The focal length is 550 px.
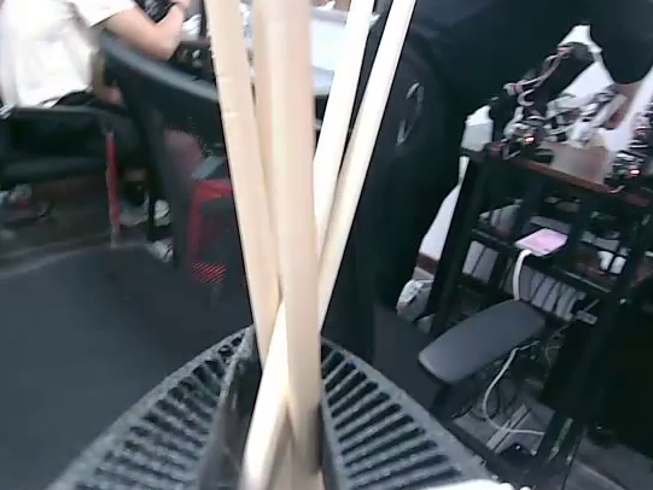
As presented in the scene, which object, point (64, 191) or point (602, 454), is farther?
point (64, 191)

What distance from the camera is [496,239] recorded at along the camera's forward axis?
1236mm

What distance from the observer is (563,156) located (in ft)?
3.946

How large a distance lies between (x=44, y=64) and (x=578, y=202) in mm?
1488

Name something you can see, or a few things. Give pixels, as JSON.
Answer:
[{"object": "chopsticks", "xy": [284, 182]}]

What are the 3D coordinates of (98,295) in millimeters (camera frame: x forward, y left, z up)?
(591, 248, -55)

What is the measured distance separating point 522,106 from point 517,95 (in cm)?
2.6

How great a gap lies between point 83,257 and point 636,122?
3.280ft

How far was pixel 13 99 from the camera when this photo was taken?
63.50 inches

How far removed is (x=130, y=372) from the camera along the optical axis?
496 mm

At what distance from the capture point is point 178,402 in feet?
0.321

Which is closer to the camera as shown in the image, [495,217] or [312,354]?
[312,354]

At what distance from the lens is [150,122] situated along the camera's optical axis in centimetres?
73.5

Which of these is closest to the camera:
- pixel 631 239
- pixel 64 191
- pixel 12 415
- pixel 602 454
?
pixel 12 415

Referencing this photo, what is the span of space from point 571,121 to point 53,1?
1.396 m

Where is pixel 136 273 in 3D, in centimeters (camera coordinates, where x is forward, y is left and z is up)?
(63.9, 22.3, -3.3)

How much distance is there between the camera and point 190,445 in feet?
0.294

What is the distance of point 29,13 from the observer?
1525 mm
